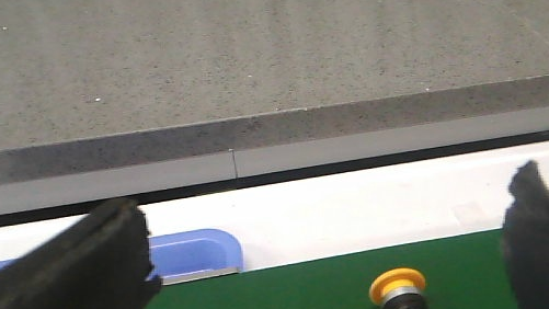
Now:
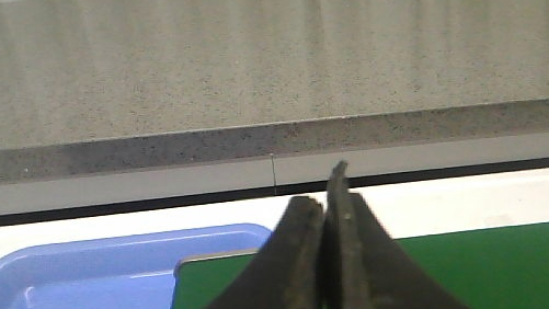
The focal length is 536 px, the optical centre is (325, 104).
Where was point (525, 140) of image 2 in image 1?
[493, 121]
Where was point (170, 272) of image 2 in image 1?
hidden
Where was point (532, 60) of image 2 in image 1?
[499, 33]
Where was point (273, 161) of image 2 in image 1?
[233, 156]
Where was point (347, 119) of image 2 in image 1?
[310, 111]
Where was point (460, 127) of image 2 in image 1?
[427, 112]
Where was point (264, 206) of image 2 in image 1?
[226, 203]
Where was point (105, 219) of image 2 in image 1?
[56, 225]
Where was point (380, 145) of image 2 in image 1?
[345, 134]
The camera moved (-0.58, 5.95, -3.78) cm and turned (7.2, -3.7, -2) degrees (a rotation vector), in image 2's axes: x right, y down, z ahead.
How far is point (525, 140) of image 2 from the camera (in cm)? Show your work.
Match in image 1: (493, 121)
Lens distortion: small
Corrected for the turn = (493, 121) rotated by (-7.2, 3.7, 2) degrees = (532, 197)
Disparity in y = 197 - 140 = 57 px
Pixels from centre = 197 - 104 = 93 px
Depth = (focal length · move down - pixels from centre · move ahead) / disparity = (536 · 5.95 - 93 · (-3.78)) / 57 = (3189.2 - (-351.54)) / 57 = 3540.74 / 57 = 62.1 cm
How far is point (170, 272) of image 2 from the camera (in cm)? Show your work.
Match in image 1: hidden, so can't triangulate
Estimated depth ≈ 51.2 cm
